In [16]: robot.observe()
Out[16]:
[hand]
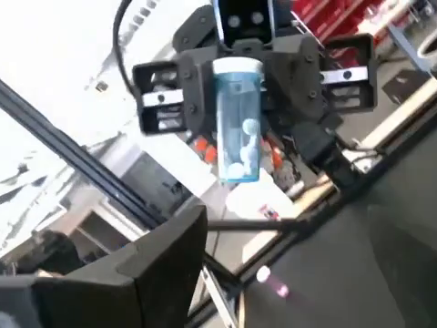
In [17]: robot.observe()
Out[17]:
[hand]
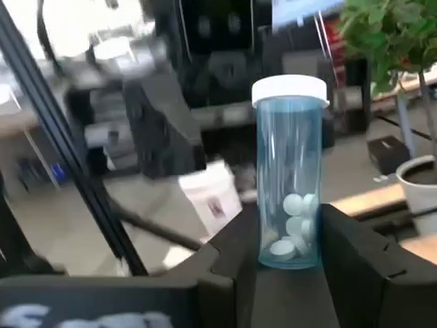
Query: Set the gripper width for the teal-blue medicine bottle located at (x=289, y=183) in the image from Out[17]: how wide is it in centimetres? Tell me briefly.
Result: Close to 2.1 centimetres.
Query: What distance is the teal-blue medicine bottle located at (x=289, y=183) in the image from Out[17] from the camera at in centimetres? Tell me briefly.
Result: Its depth is about 9.8 centimetres.
